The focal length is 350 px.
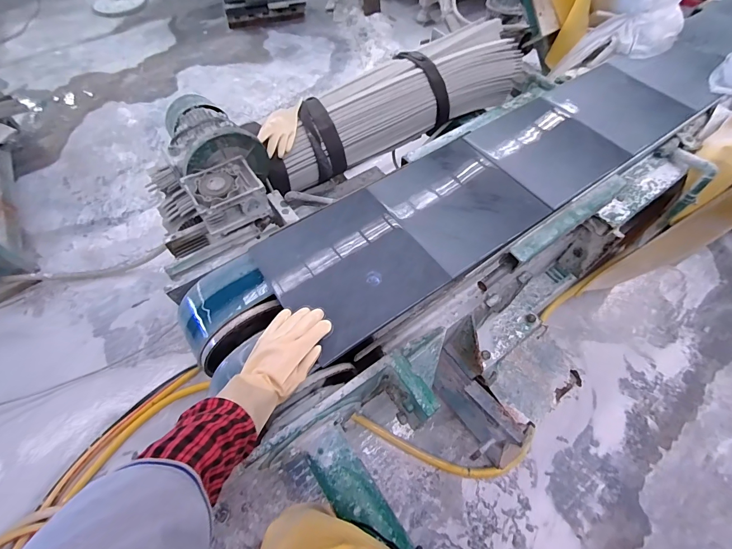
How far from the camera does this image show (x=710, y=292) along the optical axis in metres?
1.585

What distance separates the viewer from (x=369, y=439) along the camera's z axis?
1.238m

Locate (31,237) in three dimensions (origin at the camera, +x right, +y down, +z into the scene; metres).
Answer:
(-1.394, -0.153, 1.440)

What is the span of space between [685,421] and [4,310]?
102.65 inches

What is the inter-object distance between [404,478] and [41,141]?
2.254 meters

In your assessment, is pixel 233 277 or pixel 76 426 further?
pixel 76 426

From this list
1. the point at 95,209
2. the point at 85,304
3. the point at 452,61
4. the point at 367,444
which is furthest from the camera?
the point at 95,209

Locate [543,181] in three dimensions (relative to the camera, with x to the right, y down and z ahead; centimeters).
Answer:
(45.9, -23.9, 89.4)

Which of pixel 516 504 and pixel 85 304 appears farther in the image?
pixel 85 304

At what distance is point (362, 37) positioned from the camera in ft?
7.932

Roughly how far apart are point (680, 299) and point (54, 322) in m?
2.645

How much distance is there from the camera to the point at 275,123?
3.326 ft

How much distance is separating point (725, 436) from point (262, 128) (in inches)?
77.24

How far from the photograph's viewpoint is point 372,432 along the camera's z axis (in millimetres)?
1246

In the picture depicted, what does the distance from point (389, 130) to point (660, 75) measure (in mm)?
838

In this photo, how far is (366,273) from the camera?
2.331 feet

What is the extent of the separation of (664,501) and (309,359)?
140.9 centimetres

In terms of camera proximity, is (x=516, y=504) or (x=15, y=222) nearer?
(x=516, y=504)

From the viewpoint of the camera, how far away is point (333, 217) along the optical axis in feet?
2.526

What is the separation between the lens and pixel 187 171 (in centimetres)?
75.3

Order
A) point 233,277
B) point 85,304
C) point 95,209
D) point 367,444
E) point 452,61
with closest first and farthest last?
1. point 233,277
2. point 452,61
3. point 367,444
4. point 85,304
5. point 95,209

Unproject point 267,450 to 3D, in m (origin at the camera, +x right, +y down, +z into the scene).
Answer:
(-0.165, 0.296, 0.578)

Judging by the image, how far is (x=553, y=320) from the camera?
1.514m
